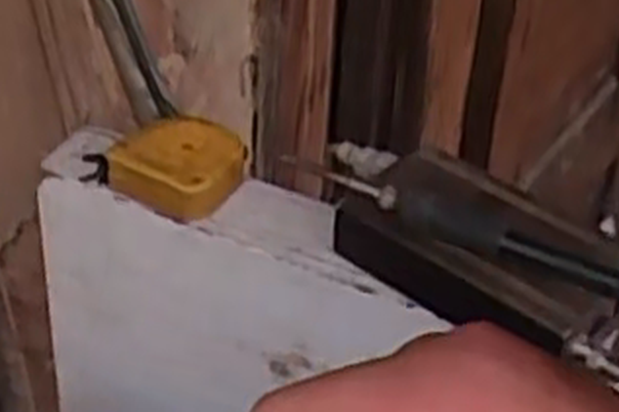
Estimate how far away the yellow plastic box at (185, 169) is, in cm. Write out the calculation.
Endpoints: (106, 163), (248, 163)
Physical size ≈ 8.7 cm
Size in pixels = 248 − 106 = 142 px
Focal length ≈ 1140 px
Depth = focal length × physical size / size in pixels = 1140 × 8.7 / 142 = 69.8 cm
